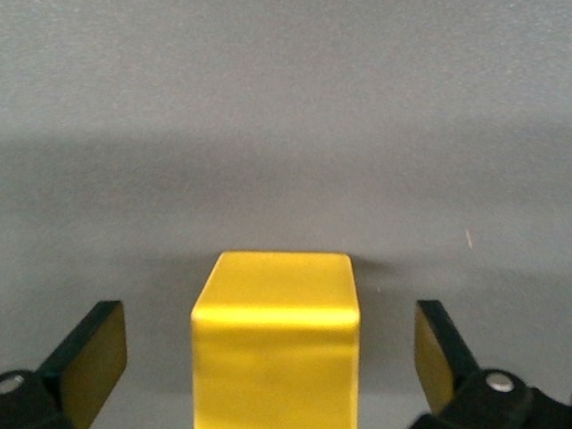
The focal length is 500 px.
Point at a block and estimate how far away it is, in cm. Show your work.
Position in the image: (275, 345)
Edge pixels: (192, 349), (358, 349)
Size in the image = 358 - 192 = 166 px
Real size ≈ 4.9 cm
Distance = focal length × real size / size in the image = 500 × 4.9 / 166 = 14.8 cm
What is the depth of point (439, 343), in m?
0.123
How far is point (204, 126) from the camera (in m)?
0.182
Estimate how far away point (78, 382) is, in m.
0.120
